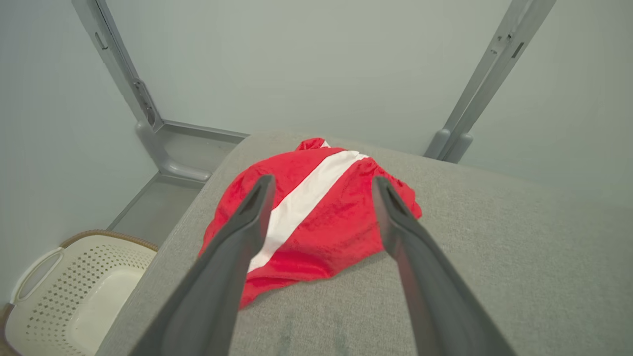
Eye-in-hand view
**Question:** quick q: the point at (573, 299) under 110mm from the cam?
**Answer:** no

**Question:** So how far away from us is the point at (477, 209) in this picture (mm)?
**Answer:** The camera is 355mm from the point at (477, 209).

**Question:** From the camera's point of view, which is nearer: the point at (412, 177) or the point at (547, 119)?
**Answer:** The nearer one is the point at (412, 177).

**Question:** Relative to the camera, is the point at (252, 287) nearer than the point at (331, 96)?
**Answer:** yes

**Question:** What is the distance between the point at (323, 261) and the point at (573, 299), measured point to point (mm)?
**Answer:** Somewhere around 310mm.

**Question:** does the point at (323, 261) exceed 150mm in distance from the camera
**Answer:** yes

